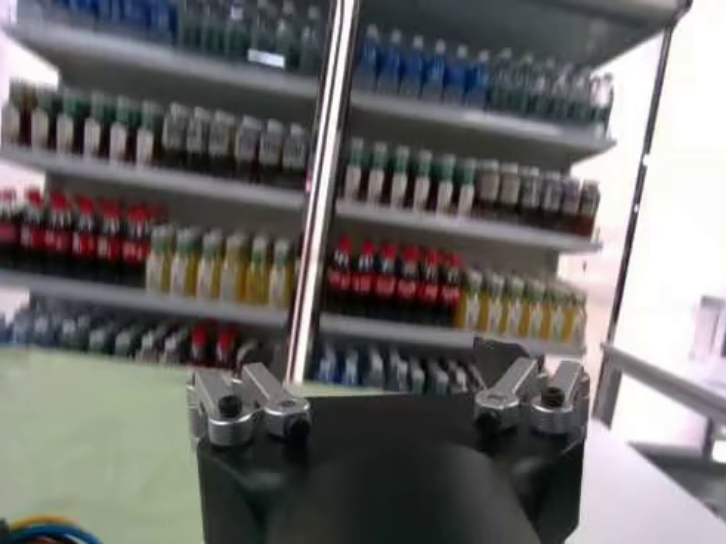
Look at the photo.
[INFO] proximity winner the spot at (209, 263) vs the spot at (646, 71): The spot at (209, 263).
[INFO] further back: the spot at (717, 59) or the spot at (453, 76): The spot at (717, 59).
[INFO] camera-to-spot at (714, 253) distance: 8 ft.
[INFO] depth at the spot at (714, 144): 7 ft.
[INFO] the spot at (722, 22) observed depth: 7 ft.
